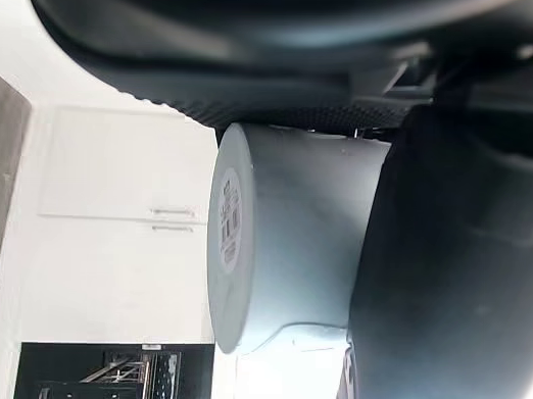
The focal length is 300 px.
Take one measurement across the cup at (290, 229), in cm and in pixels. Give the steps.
Physical size ≈ 5.4 cm
Opposite edges: (275, 338), (305, 131)
Size in pixels = √((305 - 275)² + (338 - 131)²) = 209 px
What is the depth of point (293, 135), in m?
0.082
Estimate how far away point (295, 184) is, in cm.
7.2
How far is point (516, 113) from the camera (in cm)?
4.5
